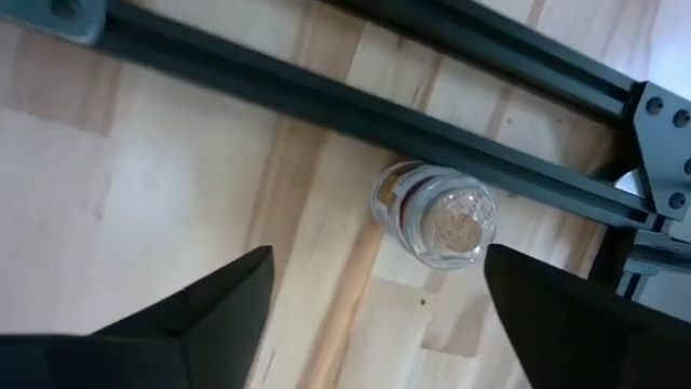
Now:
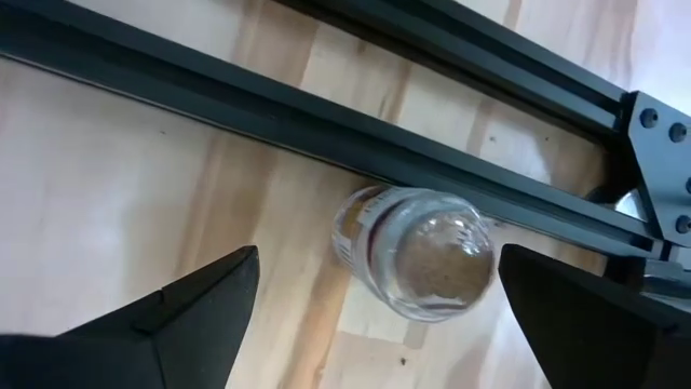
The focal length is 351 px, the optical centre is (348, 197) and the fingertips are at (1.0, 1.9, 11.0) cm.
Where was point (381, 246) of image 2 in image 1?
[411, 212]
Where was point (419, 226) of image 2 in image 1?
[440, 199]
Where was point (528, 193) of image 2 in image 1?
[537, 172]
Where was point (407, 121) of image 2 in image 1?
[436, 106]
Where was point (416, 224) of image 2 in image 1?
[438, 197]
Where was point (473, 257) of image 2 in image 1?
[480, 224]
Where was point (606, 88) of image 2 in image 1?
[617, 78]
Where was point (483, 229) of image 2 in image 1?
[490, 203]
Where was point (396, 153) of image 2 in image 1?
[426, 136]
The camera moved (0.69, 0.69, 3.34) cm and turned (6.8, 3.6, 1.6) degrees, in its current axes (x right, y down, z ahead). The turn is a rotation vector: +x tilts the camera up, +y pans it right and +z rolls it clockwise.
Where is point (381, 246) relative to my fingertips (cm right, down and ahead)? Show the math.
Same point in image 1: (411, 212)
Lens distortion: small
With the camera's turn undone = (411, 212) rotated by (-6.8, -3.6, -1.6) degrees = (390, 252)
Parallax in x = 390 - 381 = 9 px, too small to triangulate
Estimated depth ~ 10.1 cm
Right of the camera = (x - centre x) * depth / focal length = (381 - 348) * 10.1 / 351 = 0.9 cm
Down from the camera = (y - centre y) * depth / focal length = (246 - 197) * 10.1 / 351 = 1.4 cm
From the fingertips = (right, down, depth) - fingertips = (0.9, 1.4, 10.1) - (1.0, 1.9, 11.0) = (-0.1, -0.5, -0.9) cm
Between the fingers? yes
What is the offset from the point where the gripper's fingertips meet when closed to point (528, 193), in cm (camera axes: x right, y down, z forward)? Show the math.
Same point in image 1: (537, 172)
Lens distortion: small
With the camera's turn undone = (537, 172) rotated by (-6.8, -3.6, -1.6) degrees = (509, 209)
Parallax in x = 509 - 528 = -19 px
Pixels from centre = 509 - 348 = 161 px
Depth = (focal length * move right - pixels from centre * move ahead) / parallax = (351 * 0.69 - 161 * 3.34) / (-19) = (242.19 - 537.74) / (-19) = -295.55 / (-19) = 15.6 cm
Right of the camera = (x - centre x) * depth / focal length = (528 - 348) * 15.6 / 351 = 8.0 cm
Down from the camera = (y - centre y) * depth / focal length = (193 - 197) * 15.6 / 351 = -0.2 cm
From the fingertips = (right, down, depth) - fingertips = (8.0, -0.2, 15.6) - (1.0, 1.9, 11.0) = (7.0, -2.1, 4.6) cm
Between the fingers? no
